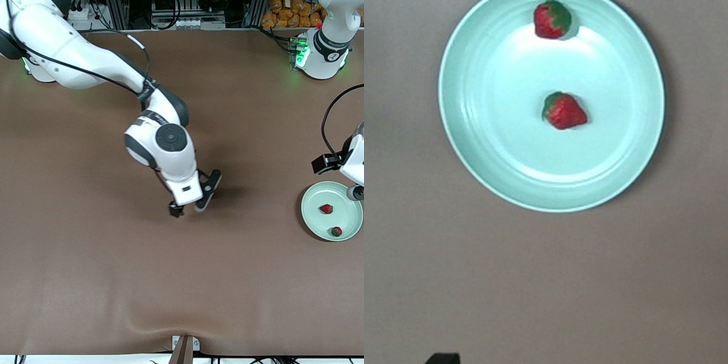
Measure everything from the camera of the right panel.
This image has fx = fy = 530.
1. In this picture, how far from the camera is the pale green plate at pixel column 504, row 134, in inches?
19.9 in
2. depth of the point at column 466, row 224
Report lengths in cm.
55.0 cm
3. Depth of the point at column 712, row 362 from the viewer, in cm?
51.5 cm
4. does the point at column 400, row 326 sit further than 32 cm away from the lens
Yep
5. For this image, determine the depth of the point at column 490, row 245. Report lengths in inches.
21.6 in
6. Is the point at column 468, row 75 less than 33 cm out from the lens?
Nope
